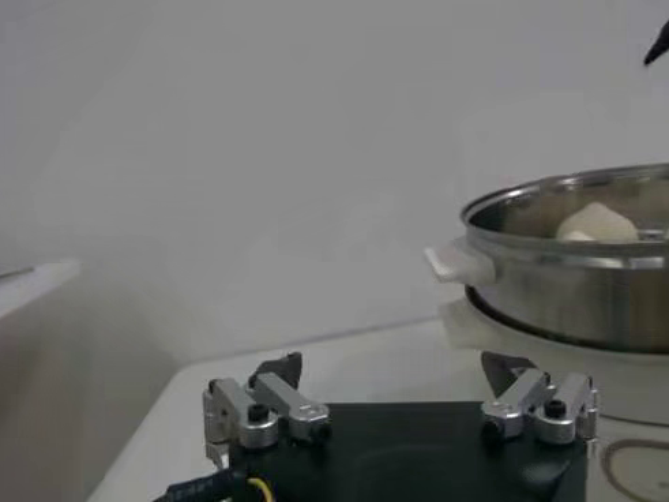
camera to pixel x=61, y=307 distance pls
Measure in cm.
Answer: ~70.2 centimeters
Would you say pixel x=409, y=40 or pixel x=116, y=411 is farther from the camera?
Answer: pixel x=116, y=411
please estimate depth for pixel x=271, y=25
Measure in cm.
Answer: ~60.7 centimeters
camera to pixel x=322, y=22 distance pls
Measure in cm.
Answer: ~60.6 centimeters
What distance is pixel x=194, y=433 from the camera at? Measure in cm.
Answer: ~54.4 centimeters
